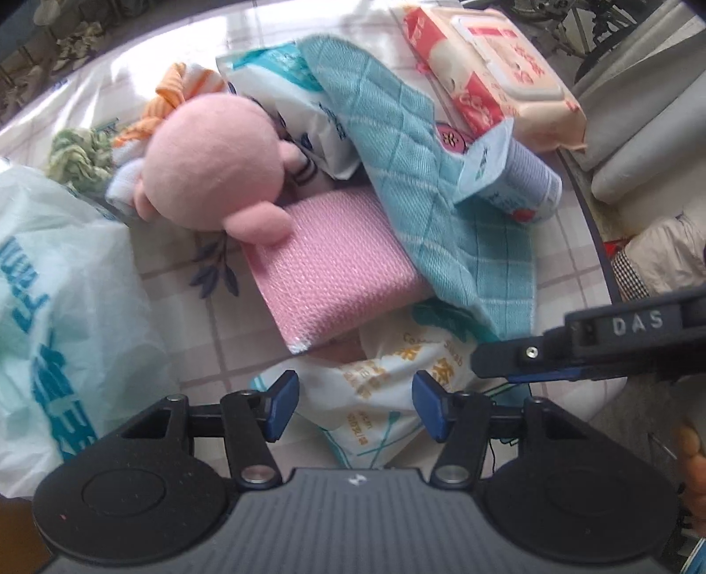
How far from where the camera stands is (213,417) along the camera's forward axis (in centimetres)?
8.7

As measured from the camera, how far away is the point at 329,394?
167 millimetres

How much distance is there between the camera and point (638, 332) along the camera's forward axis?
8.4 centimetres

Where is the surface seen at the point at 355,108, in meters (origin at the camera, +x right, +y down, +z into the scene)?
(0.000, -0.106, 0.158)

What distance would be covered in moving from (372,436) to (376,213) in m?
0.124

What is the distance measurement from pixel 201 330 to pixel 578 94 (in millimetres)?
1093

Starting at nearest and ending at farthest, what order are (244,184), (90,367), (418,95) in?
1. (90,367)
2. (244,184)
3. (418,95)

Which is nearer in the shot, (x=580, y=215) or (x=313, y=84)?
(x=313, y=84)

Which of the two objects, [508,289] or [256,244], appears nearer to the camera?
[256,244]

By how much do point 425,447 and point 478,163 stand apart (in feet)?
0.665

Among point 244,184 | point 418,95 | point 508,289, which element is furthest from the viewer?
point 508,289

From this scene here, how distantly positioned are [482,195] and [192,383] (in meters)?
0.229

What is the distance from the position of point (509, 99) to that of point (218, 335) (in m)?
0.277

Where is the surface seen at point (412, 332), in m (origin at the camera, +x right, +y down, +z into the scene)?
(0.033, 0.017, 0.188)

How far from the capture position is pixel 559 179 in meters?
0.199

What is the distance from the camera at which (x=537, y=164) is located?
0.626ft

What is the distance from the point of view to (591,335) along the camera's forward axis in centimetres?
10.1

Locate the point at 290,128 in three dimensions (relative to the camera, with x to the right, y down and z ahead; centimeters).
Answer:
(-3.9, -10.6, 17.9)

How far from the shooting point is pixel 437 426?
0.320ft

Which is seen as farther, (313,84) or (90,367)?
(313,84)

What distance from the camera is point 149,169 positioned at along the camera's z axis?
0.148 metres

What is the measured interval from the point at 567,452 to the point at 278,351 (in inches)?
6.82

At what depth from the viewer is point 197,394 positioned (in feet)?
0.627
